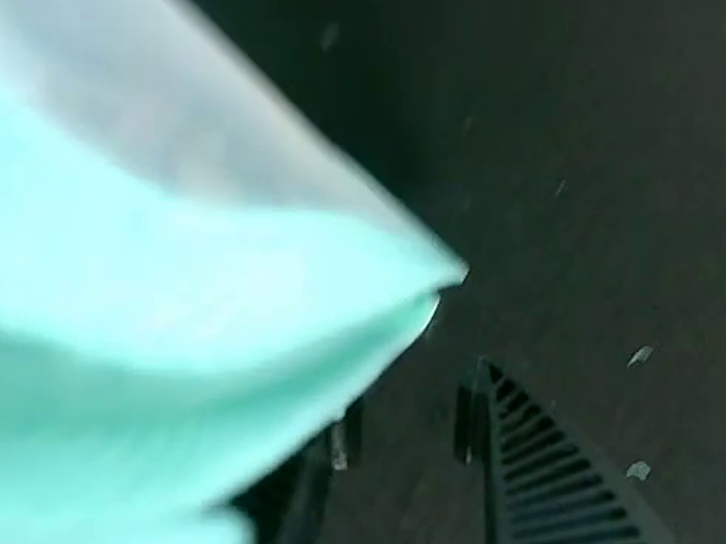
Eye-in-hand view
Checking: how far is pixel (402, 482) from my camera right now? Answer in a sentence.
The depth is 26.0cm.

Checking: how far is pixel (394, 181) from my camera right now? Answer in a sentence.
The depth is 26.1cm.

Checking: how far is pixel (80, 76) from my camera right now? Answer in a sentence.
The depth is 20.5cm.

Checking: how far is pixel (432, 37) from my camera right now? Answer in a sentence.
The depth is 27.1cm.

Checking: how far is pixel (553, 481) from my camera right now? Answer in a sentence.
The depth is 9.7cm.

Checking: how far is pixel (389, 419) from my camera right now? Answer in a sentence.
The depth is 25.9cm.

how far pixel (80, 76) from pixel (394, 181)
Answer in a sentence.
That's roughly 11.4cm.

